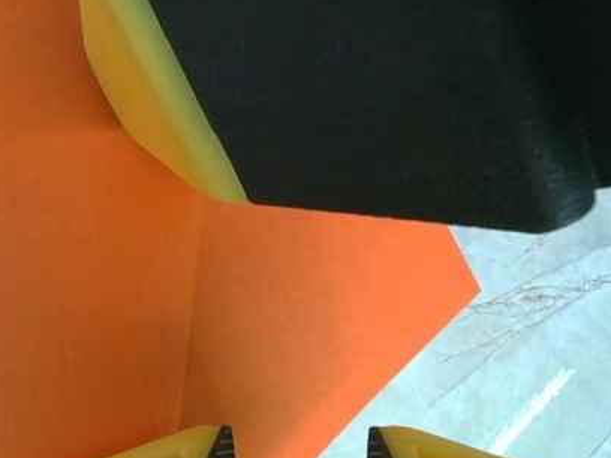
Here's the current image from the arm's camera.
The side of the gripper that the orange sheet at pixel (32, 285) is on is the left.
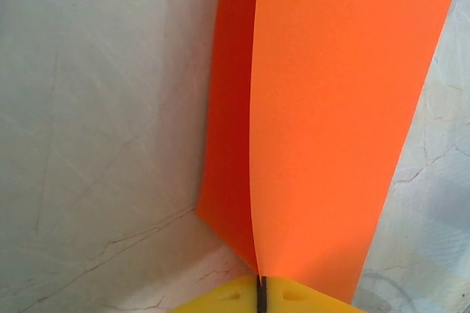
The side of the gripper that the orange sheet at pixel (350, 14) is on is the right.
